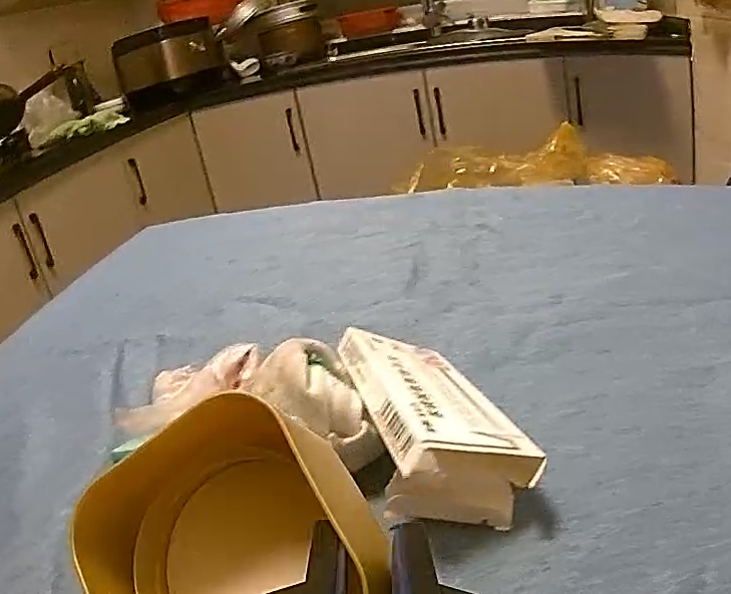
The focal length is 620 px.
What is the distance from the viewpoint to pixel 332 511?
0.110 meters

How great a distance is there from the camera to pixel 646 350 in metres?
0.300

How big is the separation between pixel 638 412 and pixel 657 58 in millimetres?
1419

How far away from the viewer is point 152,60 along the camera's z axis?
1.689 m

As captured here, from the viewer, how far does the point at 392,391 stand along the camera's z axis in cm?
23.5

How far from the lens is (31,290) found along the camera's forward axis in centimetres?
117.9

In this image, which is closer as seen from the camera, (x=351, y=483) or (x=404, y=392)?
(x=351, y=483)

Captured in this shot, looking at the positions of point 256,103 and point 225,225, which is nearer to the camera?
point 225,225

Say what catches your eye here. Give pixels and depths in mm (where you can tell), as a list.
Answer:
- white box (431, 409): 224 mm
- wrappers (251, 379)
- yellow tub (211, 520): 139 mm

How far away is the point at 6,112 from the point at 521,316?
144.2 centimetres

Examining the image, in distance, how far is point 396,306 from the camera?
39.1 centimetres

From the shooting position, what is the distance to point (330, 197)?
179.5 cm

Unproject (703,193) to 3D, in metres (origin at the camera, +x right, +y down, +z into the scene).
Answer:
(0.310, -0.104, 0.502)

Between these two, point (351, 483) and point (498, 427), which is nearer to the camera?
point (351, 483)

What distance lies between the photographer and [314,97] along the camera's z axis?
166.5 centimetres

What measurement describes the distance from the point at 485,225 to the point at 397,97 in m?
1.211

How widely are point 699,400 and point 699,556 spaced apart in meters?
0.095

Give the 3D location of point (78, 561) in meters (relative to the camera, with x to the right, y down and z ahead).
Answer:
(-0.068, 0.061, 0.124)
